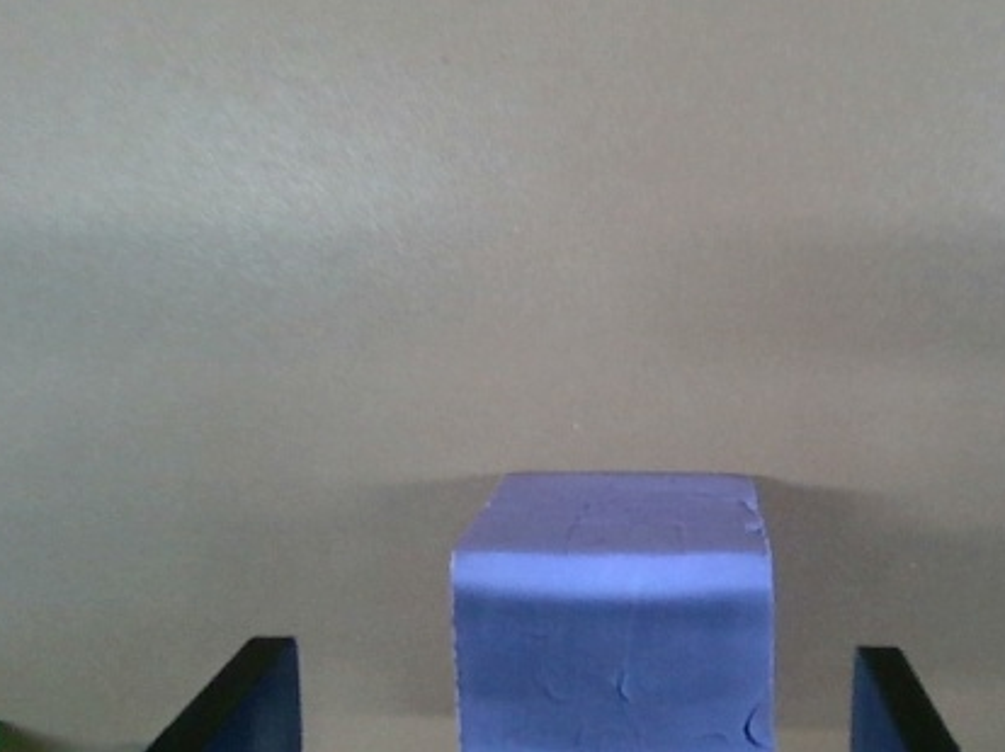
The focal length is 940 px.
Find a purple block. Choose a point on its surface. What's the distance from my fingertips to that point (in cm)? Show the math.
Where the fingertips would meet: pixel (577, 693), depth: about 16.4 cm
Purple block: pixel (615, 593), depth: about 16.9 cm
Ahead = object depth - fingertip depth = 16.9 - 16.4 = 0.5 cm
Right of the fingertips: about 0.7 cm
Down from the fingertips: about -1.6 cm
Straight-line distance = sqrt(ahead^2 + right^2 + down^2) = sqrt(0.5^2 + 0.7^2 + (-1.6)^2) = 1.8 cm
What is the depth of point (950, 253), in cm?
21.6
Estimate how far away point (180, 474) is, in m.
0.23
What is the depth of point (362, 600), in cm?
23.5
